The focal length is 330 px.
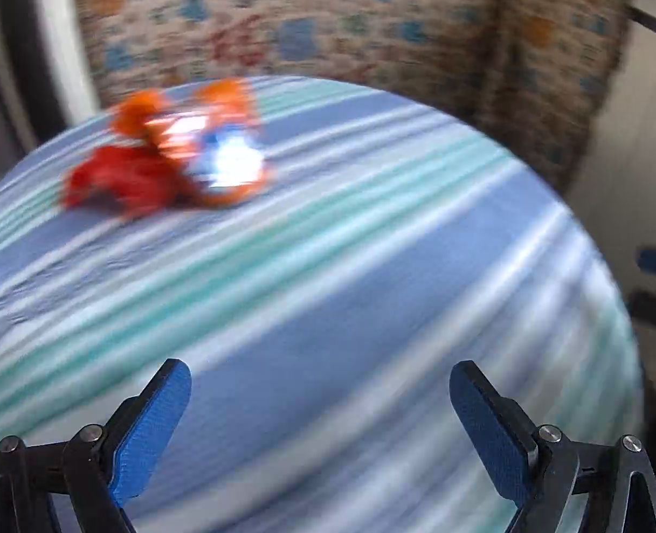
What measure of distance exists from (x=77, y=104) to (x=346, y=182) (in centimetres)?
58.2

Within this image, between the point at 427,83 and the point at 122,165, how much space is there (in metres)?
0.739

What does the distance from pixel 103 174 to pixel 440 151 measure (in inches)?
11.44

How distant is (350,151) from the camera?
28.5 cm

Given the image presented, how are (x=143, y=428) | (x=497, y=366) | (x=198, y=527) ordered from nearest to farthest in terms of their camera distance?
(x=143, y=428) → (x=198, y=527) → (x=497, y=366)

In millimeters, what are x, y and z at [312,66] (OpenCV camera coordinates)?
(-30, -408, 595)

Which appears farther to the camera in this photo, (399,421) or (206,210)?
(206,210)

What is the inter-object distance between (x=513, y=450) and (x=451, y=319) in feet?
0.373

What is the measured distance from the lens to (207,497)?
109 millimetres

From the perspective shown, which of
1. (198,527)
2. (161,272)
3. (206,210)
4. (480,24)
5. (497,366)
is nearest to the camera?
(198,527)

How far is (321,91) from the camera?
0.382 metres

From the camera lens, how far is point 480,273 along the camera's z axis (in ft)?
0.653

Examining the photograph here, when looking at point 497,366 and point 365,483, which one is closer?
point 365,483

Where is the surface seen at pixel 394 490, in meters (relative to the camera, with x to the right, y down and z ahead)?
(0.029, 0.095, 0.117)

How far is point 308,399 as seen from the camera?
0.144m

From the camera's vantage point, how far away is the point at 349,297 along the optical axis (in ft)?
0.599

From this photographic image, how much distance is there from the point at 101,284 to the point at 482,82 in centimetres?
93.7

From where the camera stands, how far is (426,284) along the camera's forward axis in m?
0.191

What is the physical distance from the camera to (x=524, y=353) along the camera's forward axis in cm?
16.2

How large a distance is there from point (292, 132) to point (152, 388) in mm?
273

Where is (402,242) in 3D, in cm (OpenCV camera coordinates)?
(4.8, -1.6, 21.2)

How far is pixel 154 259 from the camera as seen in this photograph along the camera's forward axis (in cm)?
19.3

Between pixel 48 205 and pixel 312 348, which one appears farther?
pixel 48 205
